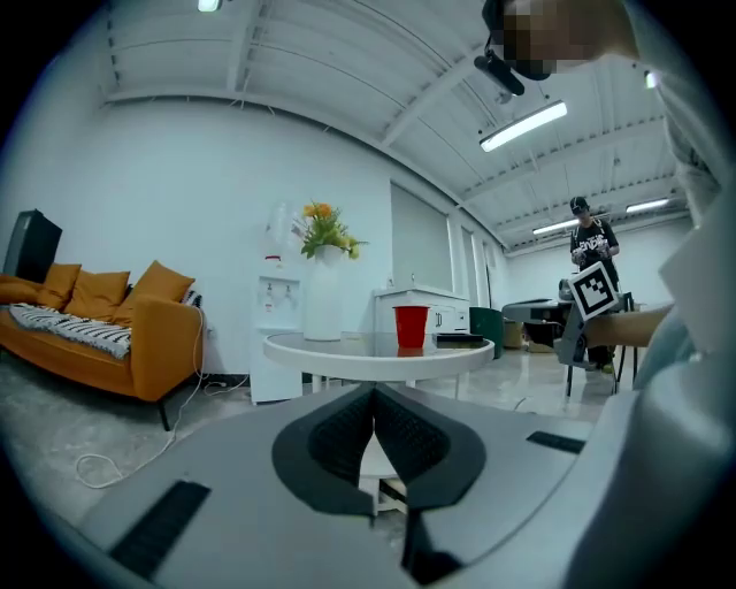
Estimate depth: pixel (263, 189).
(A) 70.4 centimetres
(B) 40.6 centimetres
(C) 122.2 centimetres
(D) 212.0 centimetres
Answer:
C
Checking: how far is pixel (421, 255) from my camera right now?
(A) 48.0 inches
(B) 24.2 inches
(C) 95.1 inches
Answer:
C
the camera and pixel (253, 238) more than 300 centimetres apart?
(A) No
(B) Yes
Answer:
A
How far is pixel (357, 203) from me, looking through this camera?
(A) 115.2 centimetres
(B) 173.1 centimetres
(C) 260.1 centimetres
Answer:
B
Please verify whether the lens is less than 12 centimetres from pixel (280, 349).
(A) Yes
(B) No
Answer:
B
